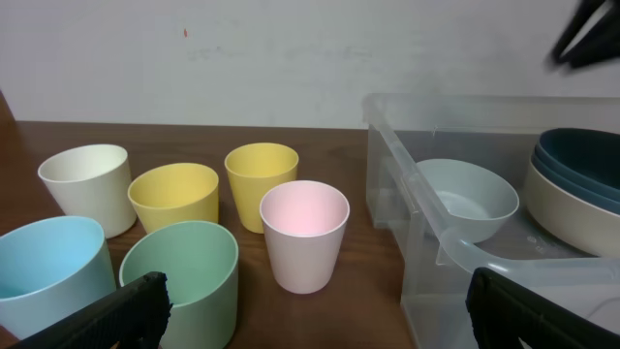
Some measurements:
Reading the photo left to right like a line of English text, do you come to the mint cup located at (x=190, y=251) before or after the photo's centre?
Before.
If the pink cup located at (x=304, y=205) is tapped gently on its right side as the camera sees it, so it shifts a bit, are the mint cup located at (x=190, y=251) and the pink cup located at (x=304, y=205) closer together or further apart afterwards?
Closer together.
